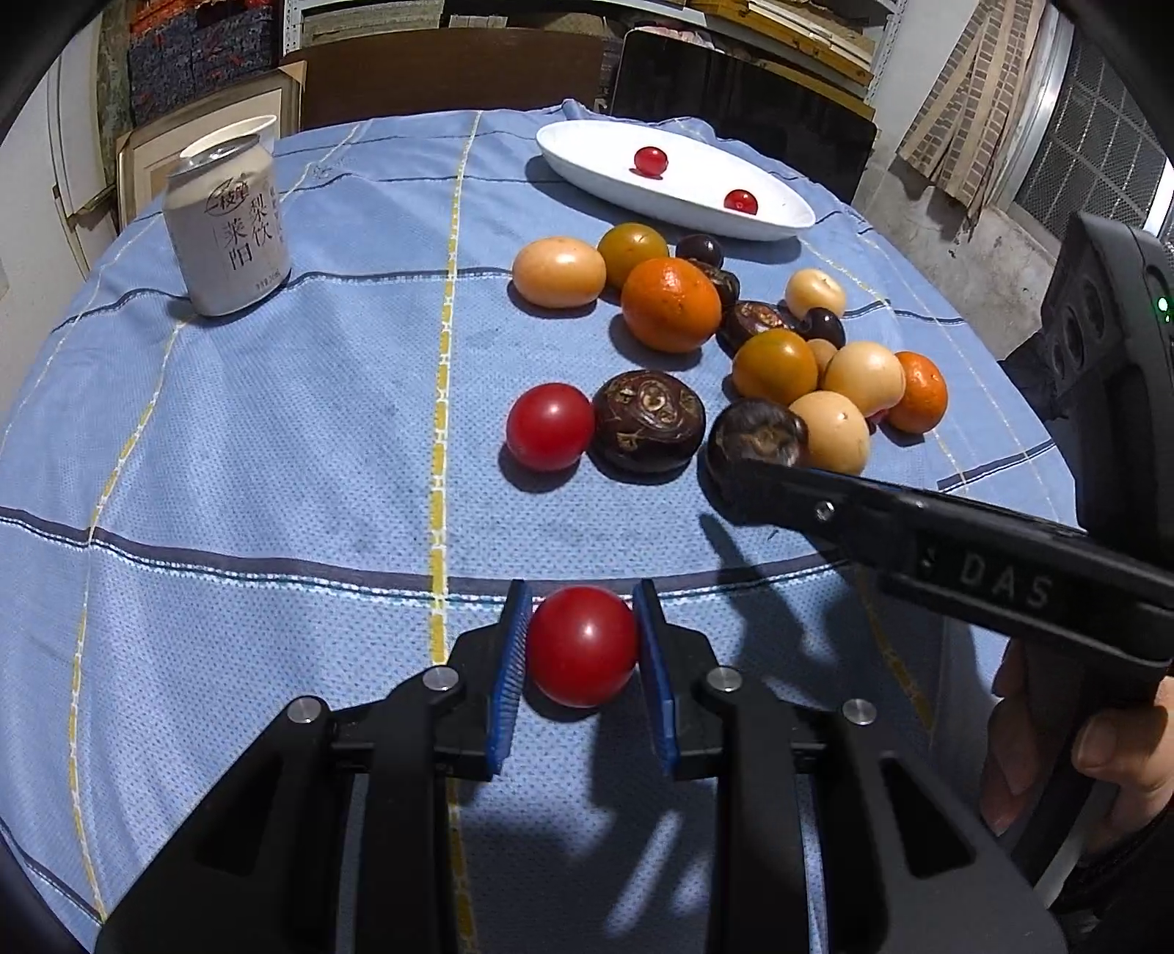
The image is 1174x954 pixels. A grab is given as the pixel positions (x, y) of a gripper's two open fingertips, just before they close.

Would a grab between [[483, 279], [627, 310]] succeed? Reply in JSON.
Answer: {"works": false, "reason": "blocked"}

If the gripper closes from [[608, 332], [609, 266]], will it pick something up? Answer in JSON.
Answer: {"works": false, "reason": "slips"}

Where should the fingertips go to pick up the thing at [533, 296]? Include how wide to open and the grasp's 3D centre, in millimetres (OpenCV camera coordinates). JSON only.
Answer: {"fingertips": [[492, 295], [610, 280]], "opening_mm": 65, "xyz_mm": [-12, -98, 208]}

